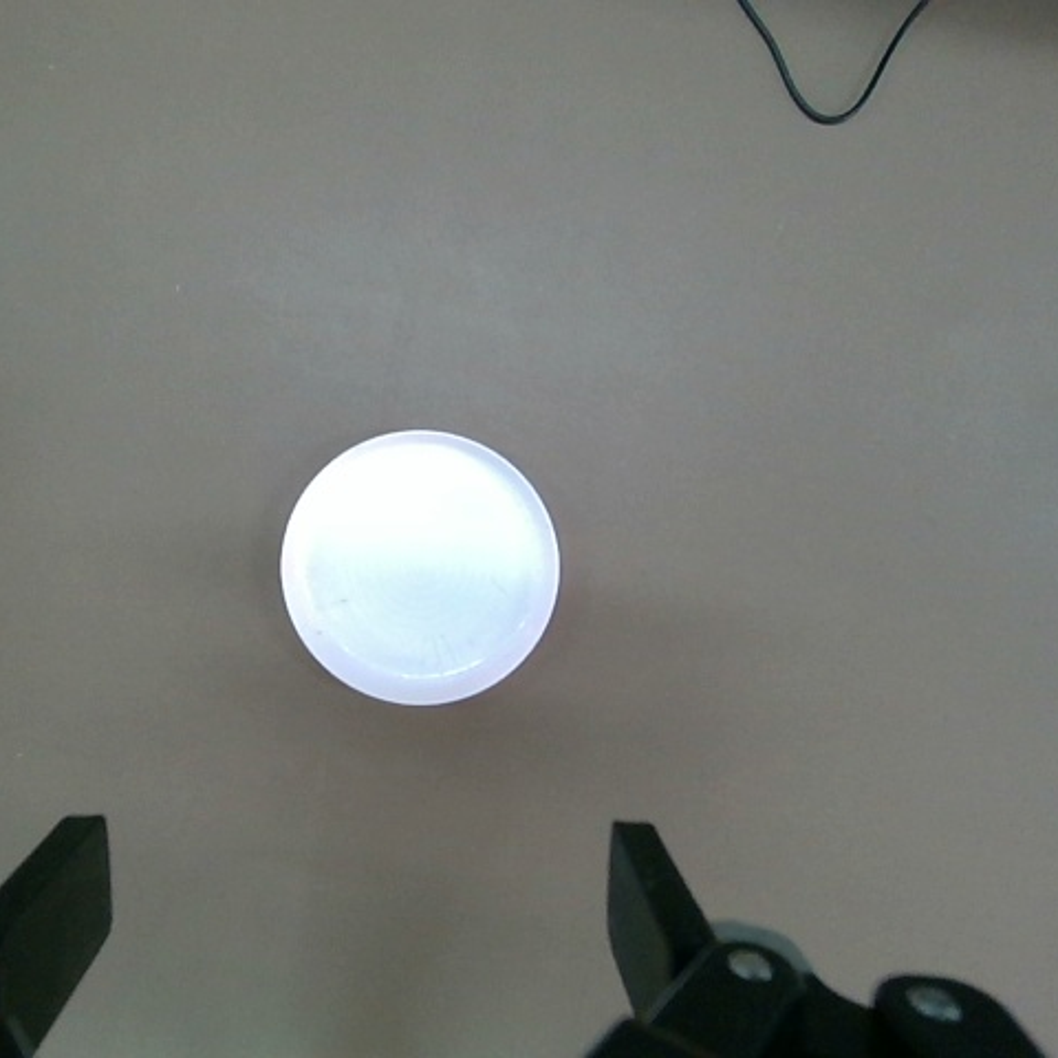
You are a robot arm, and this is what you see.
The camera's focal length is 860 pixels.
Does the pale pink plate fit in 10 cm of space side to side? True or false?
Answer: false
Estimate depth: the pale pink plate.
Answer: 57.8 cm
